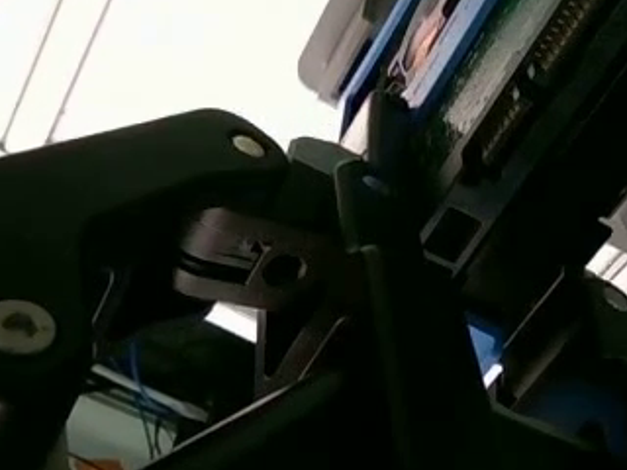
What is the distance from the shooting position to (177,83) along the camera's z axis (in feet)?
1.04

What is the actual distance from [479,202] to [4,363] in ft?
0.24

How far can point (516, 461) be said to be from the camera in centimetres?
8.3

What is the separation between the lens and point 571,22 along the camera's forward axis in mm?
105

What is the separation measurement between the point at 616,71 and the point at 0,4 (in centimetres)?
26.8

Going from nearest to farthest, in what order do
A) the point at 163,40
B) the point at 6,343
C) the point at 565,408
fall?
1. the point at 6,343
2. the point at 565,408
3. the point at 163,40

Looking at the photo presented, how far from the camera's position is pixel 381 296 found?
90 mm

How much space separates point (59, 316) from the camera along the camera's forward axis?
75mm

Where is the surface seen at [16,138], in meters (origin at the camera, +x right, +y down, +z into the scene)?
(-0.124, -0.041, 0.338)

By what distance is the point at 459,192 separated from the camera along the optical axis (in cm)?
11.8

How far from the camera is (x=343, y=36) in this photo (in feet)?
0.93

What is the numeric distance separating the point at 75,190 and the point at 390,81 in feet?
0.37

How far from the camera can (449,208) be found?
11.9 centimetres

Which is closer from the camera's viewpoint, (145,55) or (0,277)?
(0,277)

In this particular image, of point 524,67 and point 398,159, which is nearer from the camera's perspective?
point 524,67

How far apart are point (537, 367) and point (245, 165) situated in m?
0.06

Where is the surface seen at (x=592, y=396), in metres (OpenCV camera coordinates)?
(0.038, 0.022, 0.102)

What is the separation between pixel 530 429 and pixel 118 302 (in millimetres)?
54

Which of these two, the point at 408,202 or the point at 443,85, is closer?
the point at 408,202

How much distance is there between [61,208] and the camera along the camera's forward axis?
88mm

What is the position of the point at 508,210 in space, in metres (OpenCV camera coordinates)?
(0.030, -0.004, 0.117)

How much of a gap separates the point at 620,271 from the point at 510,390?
245mm

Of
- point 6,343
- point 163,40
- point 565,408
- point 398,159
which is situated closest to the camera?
point 6,343
